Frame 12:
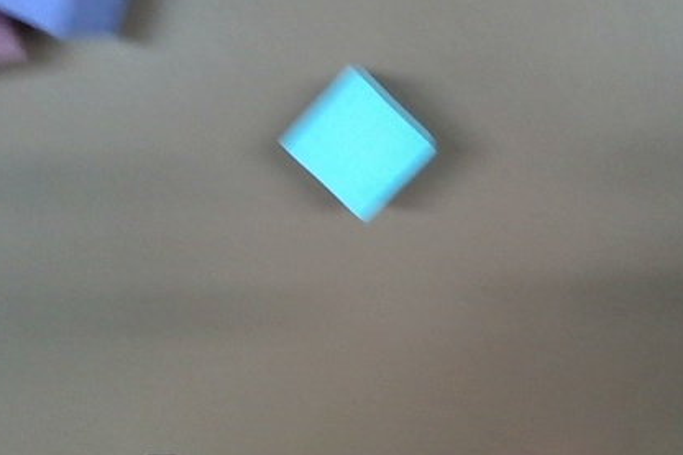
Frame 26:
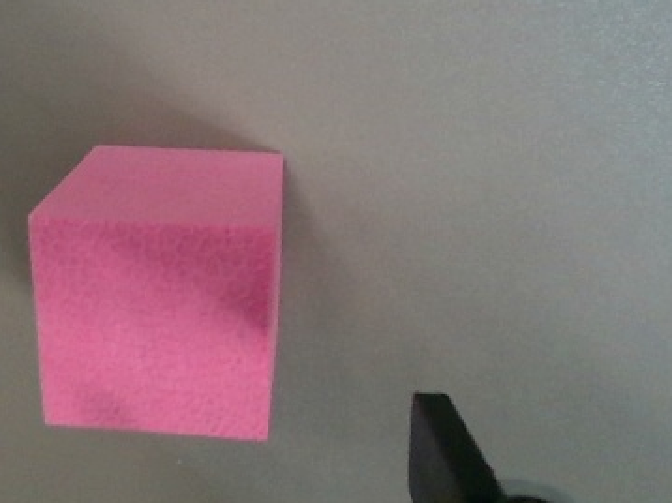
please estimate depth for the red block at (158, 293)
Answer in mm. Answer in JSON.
{"value_mm": 169}

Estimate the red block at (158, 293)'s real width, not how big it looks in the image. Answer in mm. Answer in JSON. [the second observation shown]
{"value_mm": 58}

